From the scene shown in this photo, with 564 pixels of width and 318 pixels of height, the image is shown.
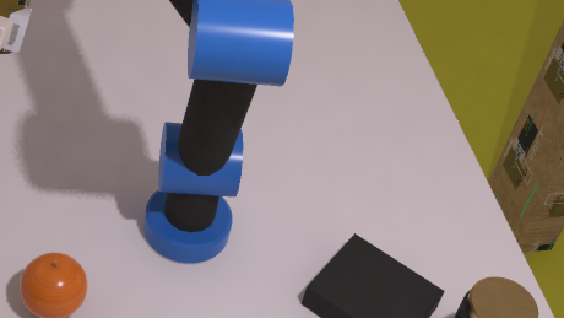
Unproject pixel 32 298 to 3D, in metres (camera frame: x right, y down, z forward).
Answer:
(-0.272, 0.152, 1.242)

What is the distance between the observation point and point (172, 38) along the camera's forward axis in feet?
5.397

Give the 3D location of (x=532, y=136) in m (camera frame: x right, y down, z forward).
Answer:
(0.528, -0.047, 2.427)

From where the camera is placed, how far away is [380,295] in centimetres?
134.9

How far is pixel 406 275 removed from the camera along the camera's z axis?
4.515 ft

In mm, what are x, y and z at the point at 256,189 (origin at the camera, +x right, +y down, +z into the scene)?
(-32, 39, 1476)

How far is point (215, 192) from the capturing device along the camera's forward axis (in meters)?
1.301

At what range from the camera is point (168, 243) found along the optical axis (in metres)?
1.350

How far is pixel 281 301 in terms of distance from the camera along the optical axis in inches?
53.60

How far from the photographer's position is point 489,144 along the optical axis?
2.779 meters

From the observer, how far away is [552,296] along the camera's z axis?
248.7 centimetres

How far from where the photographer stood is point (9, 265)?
4.341ft
